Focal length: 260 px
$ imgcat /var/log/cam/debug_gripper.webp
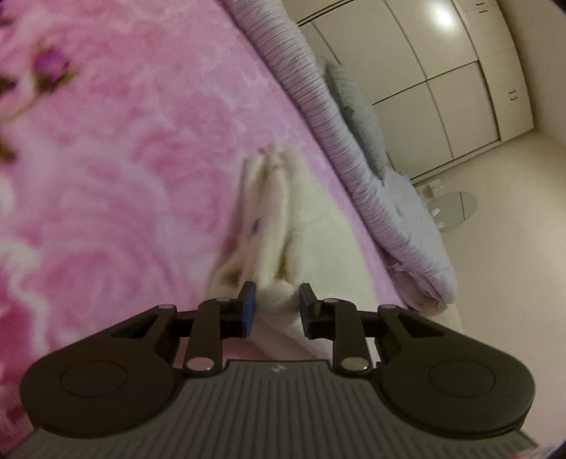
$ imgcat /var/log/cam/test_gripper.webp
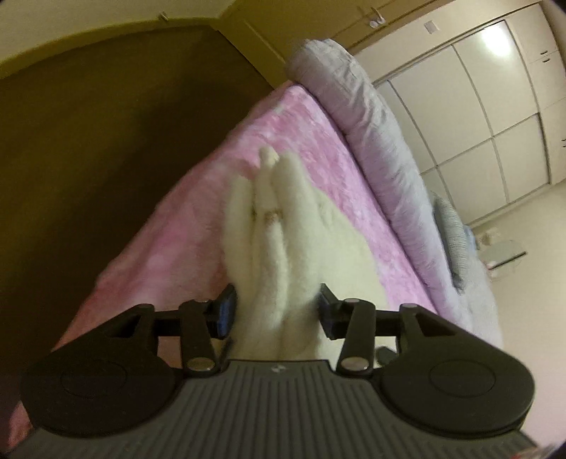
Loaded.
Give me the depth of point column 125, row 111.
Approximately 82.2 cm.
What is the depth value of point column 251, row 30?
Approximately 157.6 cm.
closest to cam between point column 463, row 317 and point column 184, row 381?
Point column 184, row 381.
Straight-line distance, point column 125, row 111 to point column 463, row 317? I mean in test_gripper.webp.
Approximately 177.5 cm.
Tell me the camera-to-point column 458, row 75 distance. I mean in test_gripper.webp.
Approximately 142.2 cm.
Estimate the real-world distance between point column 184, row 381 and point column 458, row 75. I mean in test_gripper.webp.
Approximately 231.0 cm.
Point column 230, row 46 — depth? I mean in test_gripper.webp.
Approximately 164.8 cm.
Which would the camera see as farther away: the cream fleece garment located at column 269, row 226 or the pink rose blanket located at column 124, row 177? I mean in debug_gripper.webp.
The cream fleece garment.
